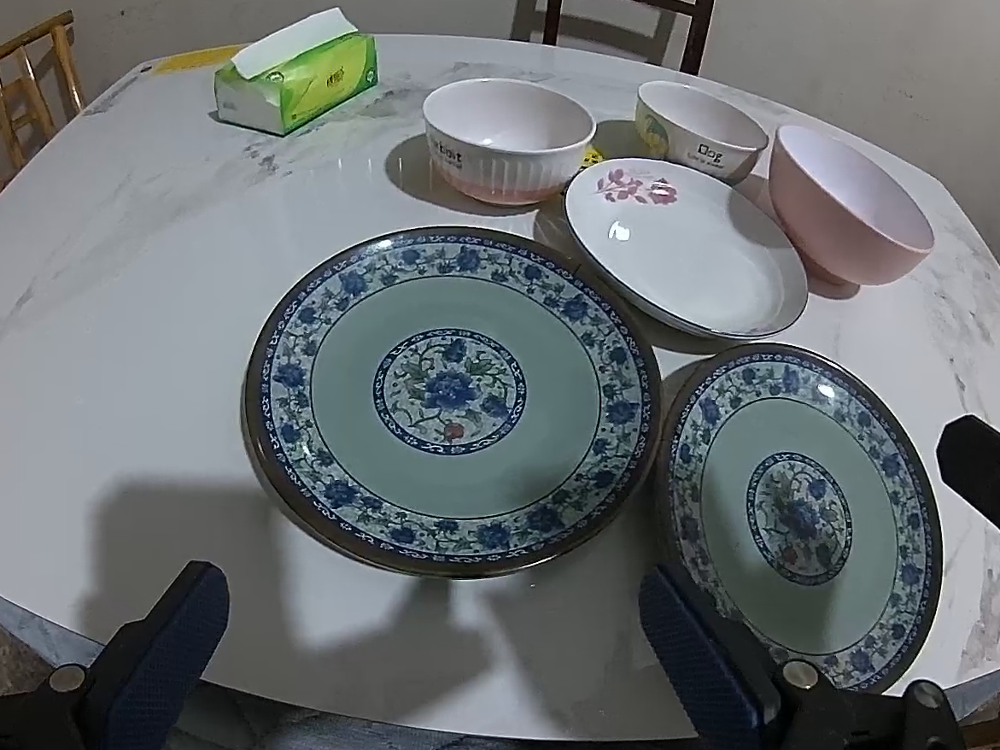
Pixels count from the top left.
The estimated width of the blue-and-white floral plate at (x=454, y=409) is 7.6 inches.
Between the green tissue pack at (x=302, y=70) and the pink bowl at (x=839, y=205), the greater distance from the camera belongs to the green tissue pack.
